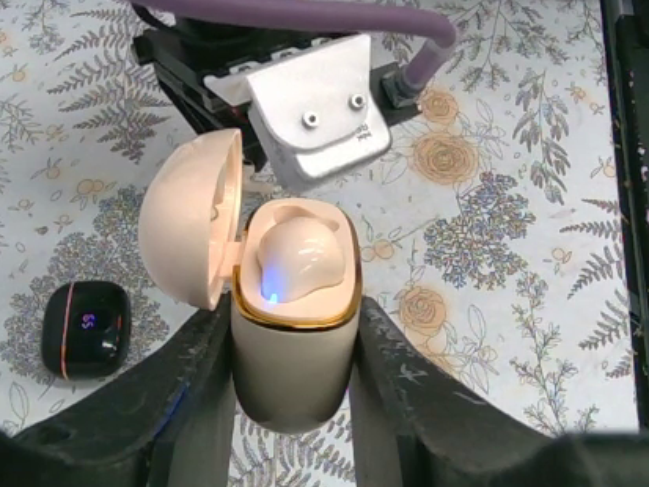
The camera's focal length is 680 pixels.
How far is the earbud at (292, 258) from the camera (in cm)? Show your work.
Physical size ≈ 1.4 cm
Edge pixels: (261, 270), (339, 241)
Size in the image = √((339 − 261)² + (270 − 241)²) = 83 px
Depth = focal length × physical size / size in the image = 680 × 1.4 / 83 = 11.5 cm
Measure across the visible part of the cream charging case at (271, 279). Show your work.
Physical size ≈ 5.2 cm
Edge pixels: (178, 148), (346, 385)
Size in the image = √((346 − 178)² + (385 − 148)²) = 291 px
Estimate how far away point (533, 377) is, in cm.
35.6
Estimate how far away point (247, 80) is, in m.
0.239
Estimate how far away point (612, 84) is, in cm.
46.6
